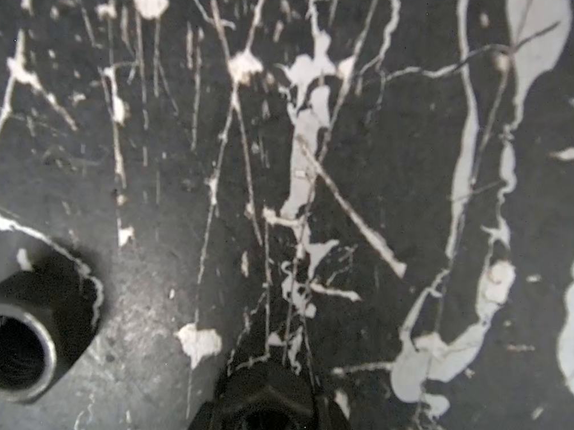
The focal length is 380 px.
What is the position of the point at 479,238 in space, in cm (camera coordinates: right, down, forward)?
(4.4, 0.5, 8.9)

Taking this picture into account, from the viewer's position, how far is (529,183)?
87mm

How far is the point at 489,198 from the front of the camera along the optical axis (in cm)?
8.7

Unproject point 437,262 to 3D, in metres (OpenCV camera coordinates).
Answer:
(0.035, 0.010, 0.091)

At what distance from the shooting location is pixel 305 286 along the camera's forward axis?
9.2 cm

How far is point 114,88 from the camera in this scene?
8.1 cm

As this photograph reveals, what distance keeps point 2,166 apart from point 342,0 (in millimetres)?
83

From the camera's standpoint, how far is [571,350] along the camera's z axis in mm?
96

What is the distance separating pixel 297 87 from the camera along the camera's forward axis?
0.268 ft

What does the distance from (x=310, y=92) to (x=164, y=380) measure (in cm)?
7.5

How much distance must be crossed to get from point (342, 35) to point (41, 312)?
0.083m

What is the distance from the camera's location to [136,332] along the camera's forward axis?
94mm

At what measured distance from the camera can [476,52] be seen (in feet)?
0.264

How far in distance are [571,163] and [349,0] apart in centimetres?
5.8

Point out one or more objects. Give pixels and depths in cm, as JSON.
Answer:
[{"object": "black nut", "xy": [265, 424], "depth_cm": 9.2}]
